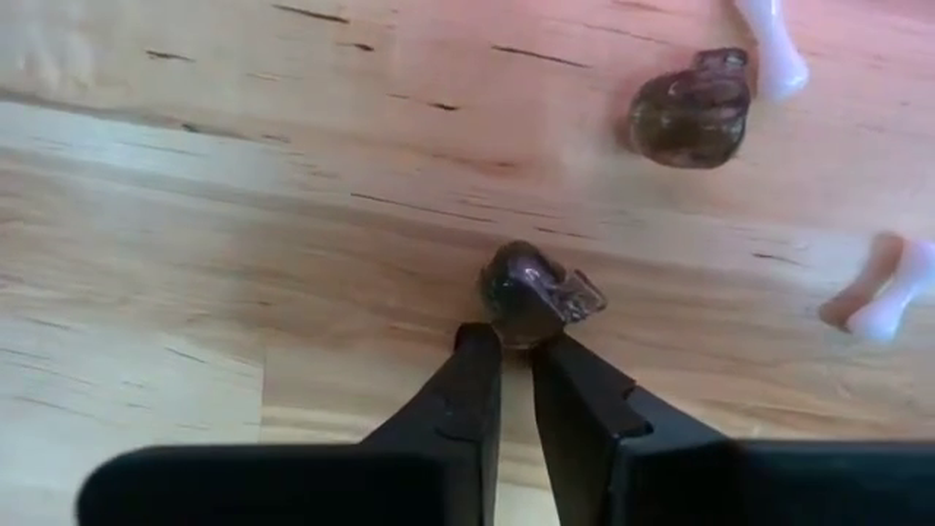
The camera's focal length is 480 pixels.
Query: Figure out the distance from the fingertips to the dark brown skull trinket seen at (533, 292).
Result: around 16 millimetres
